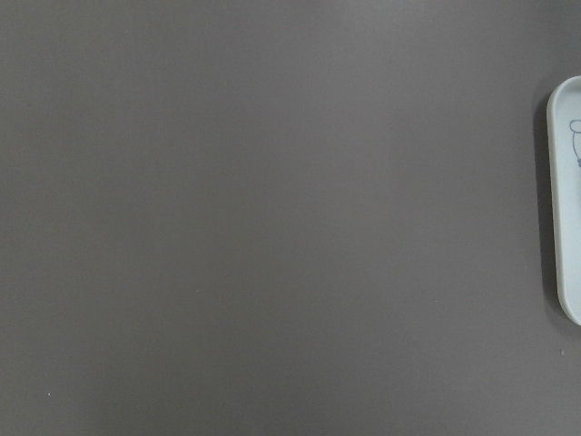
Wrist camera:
closer to camera (the spot at pixel [419, 137] vs the spot at pixel [50, 420]): the spot at pixel [50, 420]
the spot at pixel [262, 361] distance from lens: 315 millimeters
3D distance between the spot at pixel [17, 263] and the spot at pixel [179, 216]: 112 millimeters
